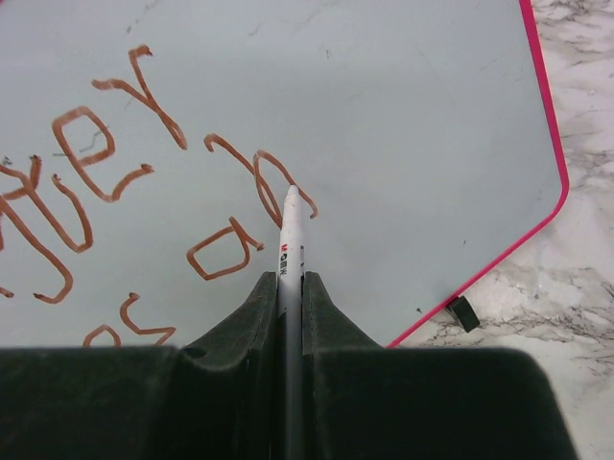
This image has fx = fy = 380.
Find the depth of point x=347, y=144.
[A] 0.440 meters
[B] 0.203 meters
B
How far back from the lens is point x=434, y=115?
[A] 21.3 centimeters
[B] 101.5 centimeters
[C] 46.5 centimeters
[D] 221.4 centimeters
A
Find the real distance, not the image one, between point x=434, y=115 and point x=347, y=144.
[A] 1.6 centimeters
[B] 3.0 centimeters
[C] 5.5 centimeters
C
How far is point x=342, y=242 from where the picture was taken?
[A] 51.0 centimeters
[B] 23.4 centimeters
B
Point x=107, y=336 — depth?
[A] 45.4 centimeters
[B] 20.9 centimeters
B
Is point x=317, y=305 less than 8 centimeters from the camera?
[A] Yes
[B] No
B
